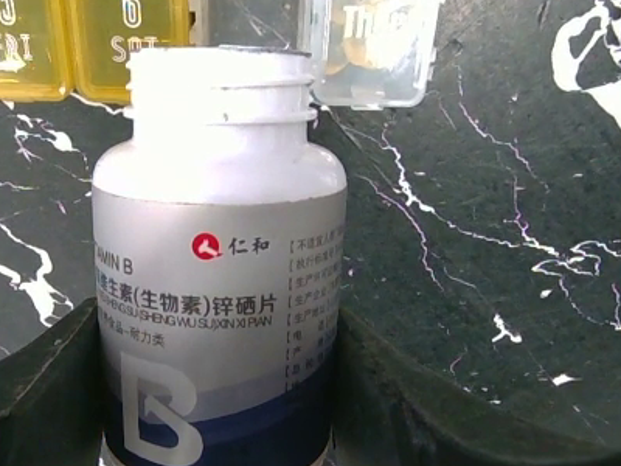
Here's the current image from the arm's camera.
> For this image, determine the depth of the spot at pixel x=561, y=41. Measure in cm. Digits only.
17.1
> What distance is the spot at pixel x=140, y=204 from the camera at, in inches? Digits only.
4.0
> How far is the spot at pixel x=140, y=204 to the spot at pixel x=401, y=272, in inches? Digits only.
4.9
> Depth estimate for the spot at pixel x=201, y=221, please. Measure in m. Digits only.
0.100
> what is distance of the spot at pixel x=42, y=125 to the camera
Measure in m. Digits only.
0.175
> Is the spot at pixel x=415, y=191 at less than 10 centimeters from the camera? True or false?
False.
